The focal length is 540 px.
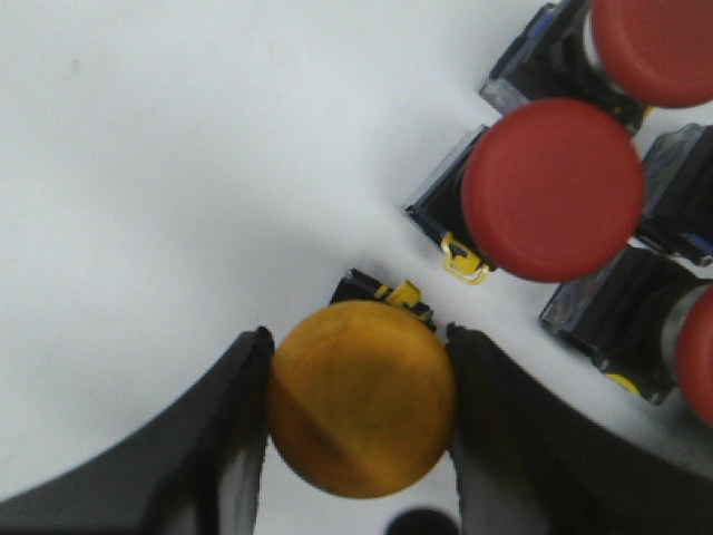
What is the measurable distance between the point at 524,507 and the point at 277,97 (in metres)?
0.14

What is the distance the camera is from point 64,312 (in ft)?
0.60

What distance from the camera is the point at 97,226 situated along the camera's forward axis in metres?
0.18

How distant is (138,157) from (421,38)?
0.10m

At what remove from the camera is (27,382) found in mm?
182

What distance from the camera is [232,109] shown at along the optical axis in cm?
18.2

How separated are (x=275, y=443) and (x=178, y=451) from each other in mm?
43

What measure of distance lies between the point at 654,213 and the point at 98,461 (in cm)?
16.1

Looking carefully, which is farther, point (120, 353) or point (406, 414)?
point (120, 353)

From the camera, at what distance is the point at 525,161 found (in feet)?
0.37

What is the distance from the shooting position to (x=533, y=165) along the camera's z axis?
0.371 feet

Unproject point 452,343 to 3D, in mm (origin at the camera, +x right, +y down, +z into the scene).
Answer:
(22, 23, 124)

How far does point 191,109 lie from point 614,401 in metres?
0.18

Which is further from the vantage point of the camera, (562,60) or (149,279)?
(149,279)

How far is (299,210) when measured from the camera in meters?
0.18

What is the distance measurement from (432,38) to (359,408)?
130 mm

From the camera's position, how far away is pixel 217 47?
0.18 m

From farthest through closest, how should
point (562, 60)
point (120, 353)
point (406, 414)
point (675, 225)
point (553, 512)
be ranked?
point (120, 353) → point (675, 225) → point (562, 60) → point (406, 414) → point (553, 512)

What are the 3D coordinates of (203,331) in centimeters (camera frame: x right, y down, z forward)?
(-5.2, 3.0, 18.5)

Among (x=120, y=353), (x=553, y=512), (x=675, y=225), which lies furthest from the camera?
(x=120, y=353)

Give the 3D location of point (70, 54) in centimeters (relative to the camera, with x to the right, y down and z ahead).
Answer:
(-9.2, -6.0, 17.7)

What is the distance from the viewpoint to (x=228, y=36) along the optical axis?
180 millimetres

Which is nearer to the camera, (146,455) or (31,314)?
(146,455)
